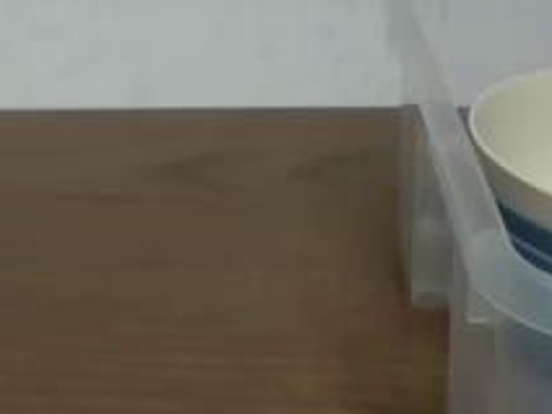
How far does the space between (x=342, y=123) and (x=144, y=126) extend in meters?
0.14

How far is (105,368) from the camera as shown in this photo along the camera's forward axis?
0.37 meters

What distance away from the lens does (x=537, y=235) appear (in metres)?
0.31

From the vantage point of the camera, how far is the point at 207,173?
1.743 feet

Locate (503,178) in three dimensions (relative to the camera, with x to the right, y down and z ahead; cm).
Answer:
(8.4, -1.0, 31.7)

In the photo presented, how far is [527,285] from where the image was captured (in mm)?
193

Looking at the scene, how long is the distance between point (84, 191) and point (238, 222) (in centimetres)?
10.0

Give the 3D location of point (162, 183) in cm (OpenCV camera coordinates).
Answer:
(-7.0, -1.4, 52.0)

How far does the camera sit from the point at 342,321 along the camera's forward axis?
40.1 centimetres

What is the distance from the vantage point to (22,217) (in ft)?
1.58

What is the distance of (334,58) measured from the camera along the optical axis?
1.980 ft

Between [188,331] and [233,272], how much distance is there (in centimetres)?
5.2

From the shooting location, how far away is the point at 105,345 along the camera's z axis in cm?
38.2

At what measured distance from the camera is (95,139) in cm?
57.2

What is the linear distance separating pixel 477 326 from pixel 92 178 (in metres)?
0.34

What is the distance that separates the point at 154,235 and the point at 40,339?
0.10 metres

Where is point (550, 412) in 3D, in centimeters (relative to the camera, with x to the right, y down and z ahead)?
(6.9, 5.2, 21.2)
